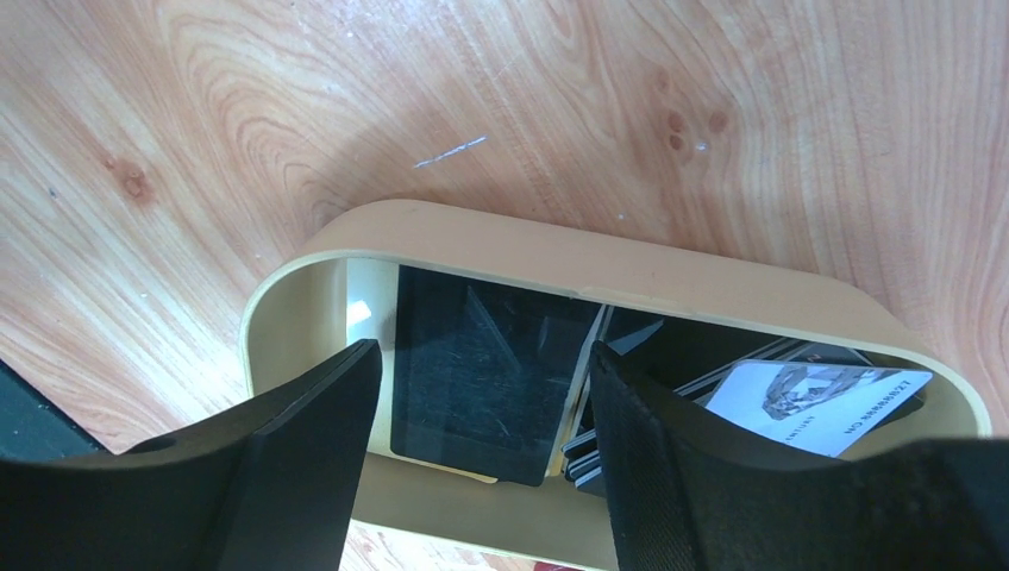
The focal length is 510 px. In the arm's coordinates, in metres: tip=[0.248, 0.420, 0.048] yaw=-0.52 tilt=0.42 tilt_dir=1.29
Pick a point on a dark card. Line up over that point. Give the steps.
Dark card: at (482, 394)
Spot straight below the gripper: (479, 349)
Error right in the image ~ 0.000 m
Error up in the image ~ -0.015 m
Image right, in the arm's axes = (cos(yaw), sin(yaw)) = (cos(-0.52), sin(-0.52)) = (0.868, -0.497)
Image up, in the arm's axes = (-sin(yaw), cos(yaw)) = (0.497, 0.868)
Move = error right * image right + error up * image up = 0.000 * (0.868, -0.497) + (-0.015) * (0.497, 0.868) = (-0.007, -0.013) m
Target = tip + move = (0.248, 0.420) + (-0.007, -0.013) = (0.241, 0.407) m
Length of the move = sqrt((-0.007)**2 + (-0.013)**2) = 0.015 m
Lined up before the move (within 0.02 m)? 0.015 < 0.02, so yes
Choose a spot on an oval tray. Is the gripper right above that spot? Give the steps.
Oval tray: at (572, 255)
Spot straight below the gripper: (479, 349)
Error right in the image ~ 0.025 m
Error up in the image ~ 0.035 m
Image right, in the arm's axes = (cos(yaw), sin(yaw)) = (cos(-0.52), sin(-0.52)) = (0.868, -0.497)
Image up, in the arm's axes = (-sin(yaw), cos(yaw)) = (0.497, 0.868)
Move = error right * image right + error up * image up = 0.025 * (0.868, -0.497) + 0.035 * (0.497, 0.868) = (0.039, 0.018) m
Target = tip + move = (0.248, 0.420) + (0.039, 0.018) = (0.287, 0.438) m
Length of the move = sqrt(0.039**2 + 0.018**2) = 0.043 m
Lined up (within 0.02 m)? 0.043 >= 0.02, so no
